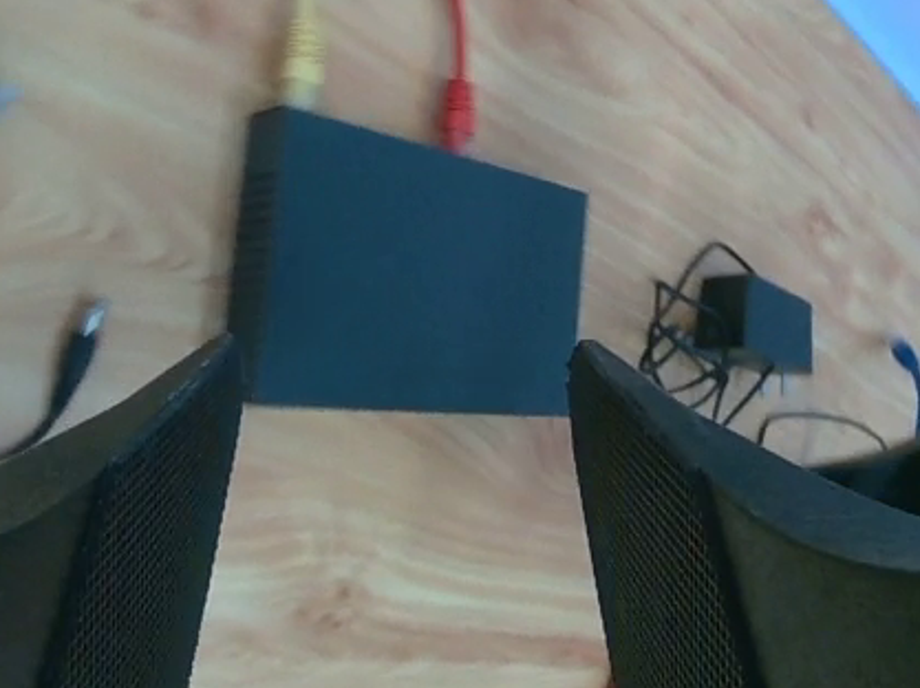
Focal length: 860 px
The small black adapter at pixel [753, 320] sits 357mm from the gripper's fingertips.
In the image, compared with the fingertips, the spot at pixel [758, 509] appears lower.
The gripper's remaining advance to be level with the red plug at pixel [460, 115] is 184mm.
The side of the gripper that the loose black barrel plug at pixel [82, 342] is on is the left.
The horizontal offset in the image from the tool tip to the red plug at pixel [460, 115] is 20mm to the right.
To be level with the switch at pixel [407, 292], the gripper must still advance 110mm.
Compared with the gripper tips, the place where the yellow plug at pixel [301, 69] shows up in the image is higher.
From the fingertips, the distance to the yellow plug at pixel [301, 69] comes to 175mm.
